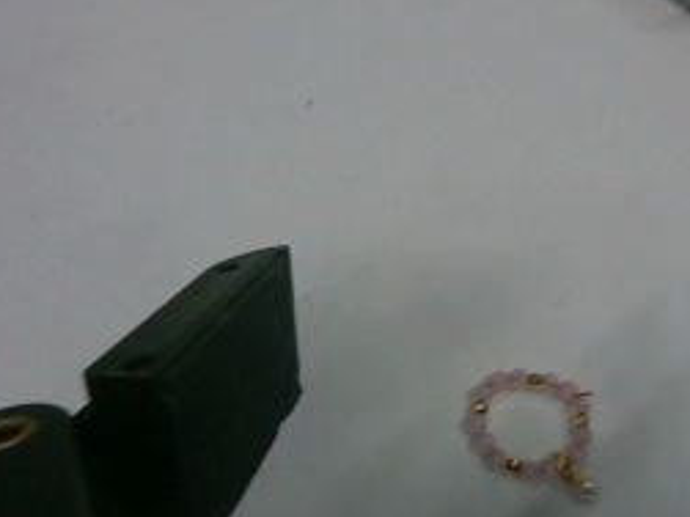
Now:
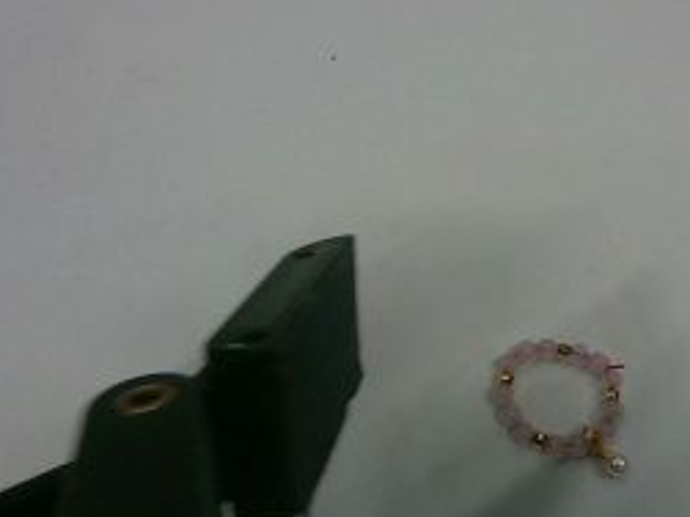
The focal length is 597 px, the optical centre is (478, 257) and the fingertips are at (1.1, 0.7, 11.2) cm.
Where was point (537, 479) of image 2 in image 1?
[512, 505]
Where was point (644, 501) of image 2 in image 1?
out of view
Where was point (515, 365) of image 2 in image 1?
[489, 394]
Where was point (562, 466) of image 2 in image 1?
[535, 491]
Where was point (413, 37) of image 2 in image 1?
[385, 83]
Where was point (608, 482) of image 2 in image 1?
[579, 506]
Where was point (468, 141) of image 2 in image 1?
[437, 182]
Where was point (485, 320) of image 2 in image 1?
[457, 352]
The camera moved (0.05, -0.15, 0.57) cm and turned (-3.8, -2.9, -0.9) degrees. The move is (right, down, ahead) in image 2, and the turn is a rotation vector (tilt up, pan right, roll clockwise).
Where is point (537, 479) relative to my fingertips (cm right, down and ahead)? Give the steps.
Match in image 1: (512, 505)
Lens distortion: small
Corrected for the turn = (512, 505) rotated by (3.8, 2.9, 0.9) degrees = (538, 461)
Disparity in y = 461 - 479 = -18 px
Pixels from centre = 461 - 257 = 204 px
Depth = (focal length * move down - pixels from centre * move ahead) / disparity = (597 * (-0.15) - 204 * 0.57) / (-18) = (-89.55 - 116.28) / (-18) = -205.83 / (-18) = 11.4 cm
Right of the camera = (x - centre x) * depth / focal length = (537 - 478) * 11.4 / 597 = 1.1 cm
Down from the camera = (y - centre y) * depth / focal length = (479 - 257) * 11.4 / 597 = 4.2 cm
Offset = (right, down, depth) - fingertips = (1.1, 4.2, 11.4) - (1.1, 0.7, 11.2) = (0.0, 3.5, 0.2) cm
Would the fingertips close on that exact spot? no
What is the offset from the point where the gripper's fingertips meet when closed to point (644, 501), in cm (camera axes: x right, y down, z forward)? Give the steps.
Match in image 1: out of view, so can't triangulate
Estimated depth ≈ 11.8 cm
Right of the camera = (x - centre x) * depth / focal length = (644 - 478) * 11.8 / 597 = 3.3 cm
Down from the camera = (y - centre y) * depth / focal length = (501 - 257) * 11.8 / 597 = 4.8 cm
Offset = (right, down, depth) - fingertips = (3.3, 4.8, 11.8) - (1.1, 0.7, 11.2) = (2.2, 4.1, 0.6) cm
Would the fingertips close on that exact spot? no
